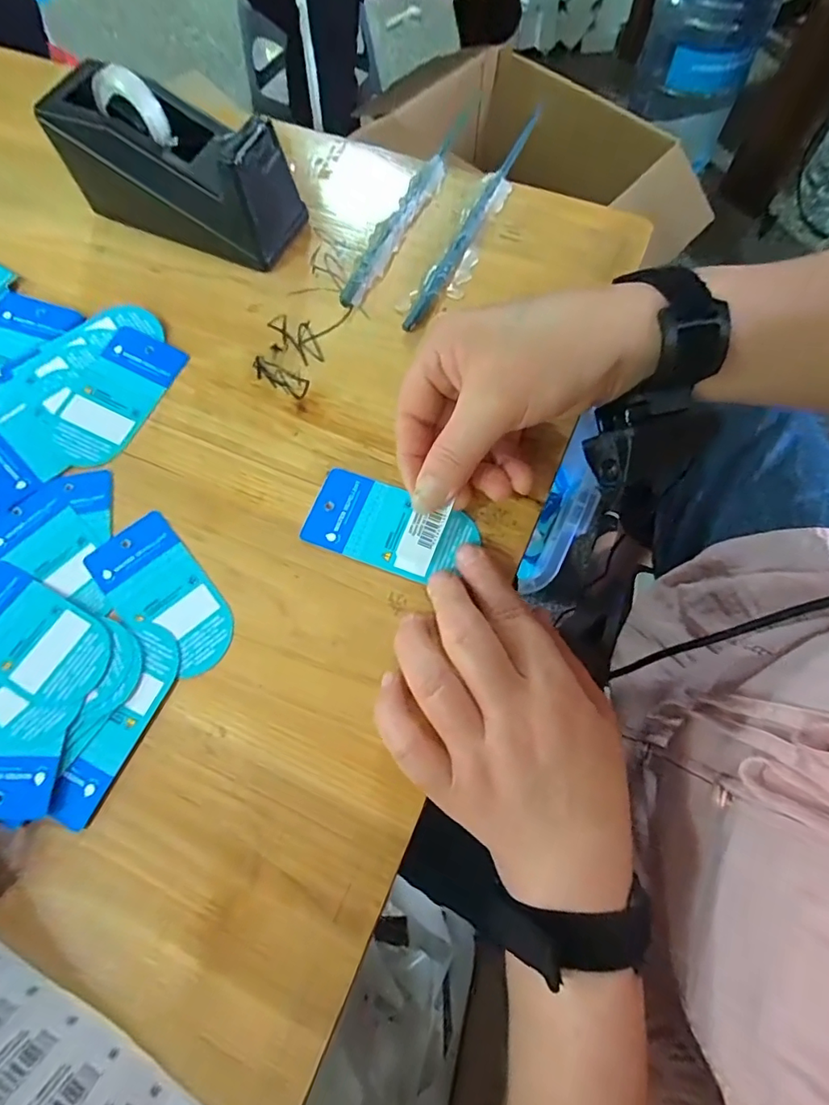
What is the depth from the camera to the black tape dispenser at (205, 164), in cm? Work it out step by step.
Edges: (35, 115), (307, 212)
True span across the view ≈ 18.5 cm
Span in pixels = sqrt((307 - 35)^2 + (212 - 115)^2) = 289 px
Focal length ≈ 510 px
Depth = focal length * true span / span in pixels = 510 * 18.5 / 289 = 32.6 cm
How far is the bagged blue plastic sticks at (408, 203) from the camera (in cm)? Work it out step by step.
Edges: (465, 114), (343, 306)
True span across the view ≈ 15.9 cm
Span in pixels = sqrt((465 - 343)^2 + (306 - 114)^2) = 227 px
Depth = focal length * true span / span in pixels = 510 * 15.9 / 227 = 35.7 cm
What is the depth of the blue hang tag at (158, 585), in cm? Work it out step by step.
Edges: (116, 534), (213, 667)
True span across the view ≈ 8.7 cm
Span in pixels = sqrt((213 - 116)^2 + (667 - 534)^2) = 165 px
Depth = focal length * true span / span in pixels = 510 * 8.7 / 165 = 26.9 cm
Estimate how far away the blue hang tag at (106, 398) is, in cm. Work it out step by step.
Edges: (64, 469), (182, 351)
True span across the view ≈ 10.1 cm
Span in pixels = sqrt((182 - 64)^2 + (469 - 351)^2) = 167 px
Depth = focal length * true span / span in pixels = 510 * 10.1 / 167 = 30.8 cm
